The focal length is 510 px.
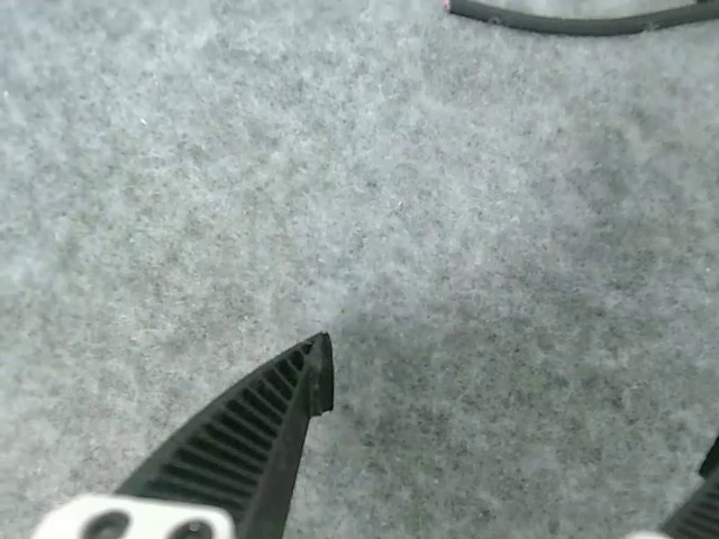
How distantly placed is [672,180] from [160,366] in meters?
0.15

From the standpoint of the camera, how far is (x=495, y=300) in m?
0.14

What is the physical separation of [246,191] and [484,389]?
0.08 meters

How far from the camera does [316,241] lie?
0.14 metres

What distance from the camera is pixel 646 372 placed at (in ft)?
0.45

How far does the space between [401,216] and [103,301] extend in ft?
0.27

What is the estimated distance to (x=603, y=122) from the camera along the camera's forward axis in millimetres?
143

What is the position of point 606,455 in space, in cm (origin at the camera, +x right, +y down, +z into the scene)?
(6.3, 4.9, 13.5)

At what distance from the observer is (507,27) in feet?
0.47

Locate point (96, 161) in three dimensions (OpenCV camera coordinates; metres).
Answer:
(-0.075, -0.030, 0.139)

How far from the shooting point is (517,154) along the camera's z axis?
142 mm

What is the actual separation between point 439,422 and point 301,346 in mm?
44

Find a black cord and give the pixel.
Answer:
(584, 27)

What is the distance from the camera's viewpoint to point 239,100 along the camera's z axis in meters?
0.14

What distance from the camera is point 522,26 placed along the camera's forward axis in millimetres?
144
